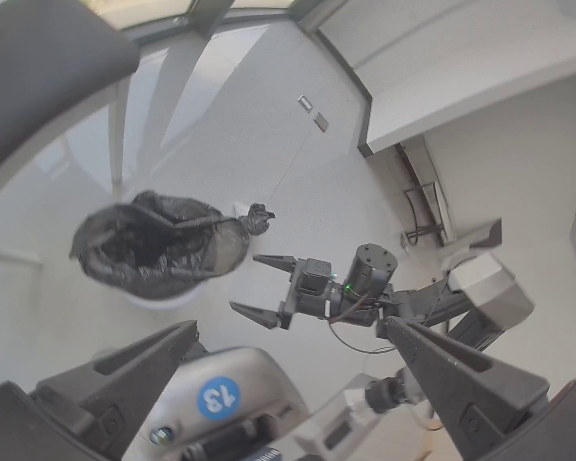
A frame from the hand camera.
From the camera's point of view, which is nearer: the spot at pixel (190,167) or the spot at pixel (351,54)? the spot at pixel (190,167)
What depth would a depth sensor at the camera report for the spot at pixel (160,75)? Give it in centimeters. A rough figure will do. about 61 centimetres
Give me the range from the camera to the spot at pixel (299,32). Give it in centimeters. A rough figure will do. about 156 centimetres
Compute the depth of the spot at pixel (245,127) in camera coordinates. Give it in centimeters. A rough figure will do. about 87 centimetres
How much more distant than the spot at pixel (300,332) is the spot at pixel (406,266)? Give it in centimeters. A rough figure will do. about 105 centimetres
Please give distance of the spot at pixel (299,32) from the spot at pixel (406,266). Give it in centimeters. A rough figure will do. about 264 centimetres
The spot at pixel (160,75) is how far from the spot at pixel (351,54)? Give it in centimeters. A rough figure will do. about 236 centimetres
